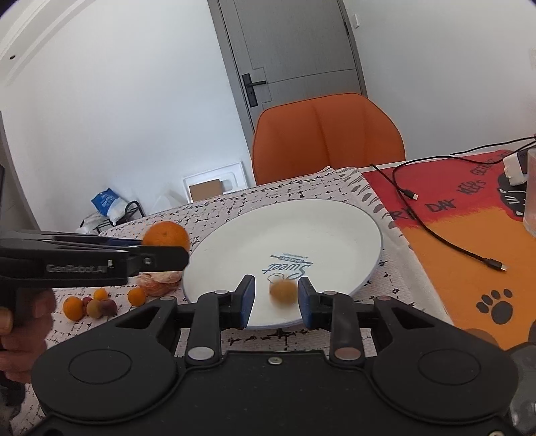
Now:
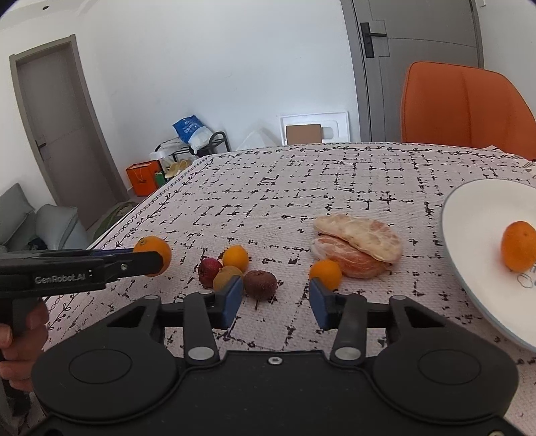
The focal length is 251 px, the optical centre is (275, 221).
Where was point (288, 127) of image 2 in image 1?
[191, 187]
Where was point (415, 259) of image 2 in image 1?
hidden
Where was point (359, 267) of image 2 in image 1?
[151, 289]
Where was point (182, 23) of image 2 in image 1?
[90, 98]
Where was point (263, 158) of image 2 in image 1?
[136, 227]
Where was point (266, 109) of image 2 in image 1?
[170, 173]
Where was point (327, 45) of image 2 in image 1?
[214, 102]
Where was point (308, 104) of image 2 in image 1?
[205, 161]
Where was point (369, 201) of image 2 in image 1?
hidden
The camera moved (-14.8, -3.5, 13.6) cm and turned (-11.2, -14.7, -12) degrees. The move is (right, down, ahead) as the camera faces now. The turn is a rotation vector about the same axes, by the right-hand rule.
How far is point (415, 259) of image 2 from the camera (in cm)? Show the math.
Same point in image 1: hidden, so can't triangulate
Depth by eye ≈ 18.6 cm
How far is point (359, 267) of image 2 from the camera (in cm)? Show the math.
Same point in image 1: (151, 289)
Lens distortion: too large to triangulate
Depth by eye ≈ 17.9 cm
